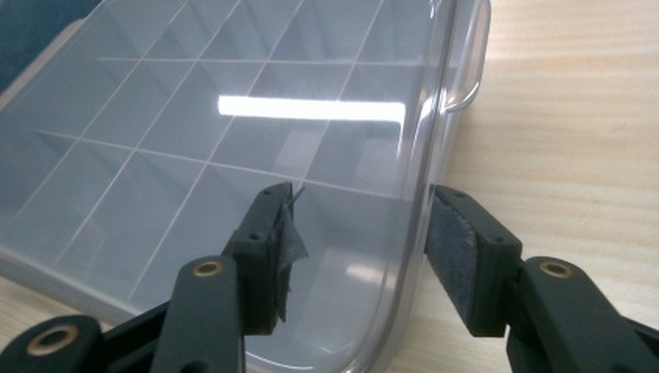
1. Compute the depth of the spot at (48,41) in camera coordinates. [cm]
48.9
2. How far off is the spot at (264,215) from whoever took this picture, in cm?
8.7
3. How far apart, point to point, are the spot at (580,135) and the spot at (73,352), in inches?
9.7
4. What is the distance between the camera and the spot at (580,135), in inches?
7.9
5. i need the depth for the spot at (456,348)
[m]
0.163
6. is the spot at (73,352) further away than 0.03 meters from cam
yes
